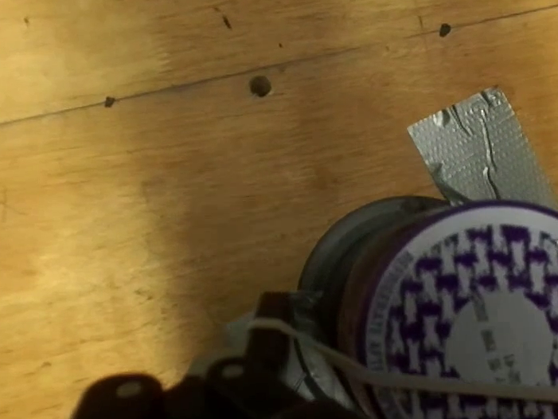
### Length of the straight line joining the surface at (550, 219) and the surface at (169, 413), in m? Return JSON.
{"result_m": 0.100}

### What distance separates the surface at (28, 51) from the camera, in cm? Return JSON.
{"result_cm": 28.3}

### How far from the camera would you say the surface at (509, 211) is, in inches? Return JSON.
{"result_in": 5.6}

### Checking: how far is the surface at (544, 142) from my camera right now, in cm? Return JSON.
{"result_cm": 26.4}

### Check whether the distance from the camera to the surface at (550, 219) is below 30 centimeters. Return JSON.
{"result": true}

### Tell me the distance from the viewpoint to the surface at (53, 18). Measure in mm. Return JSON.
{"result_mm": 284}

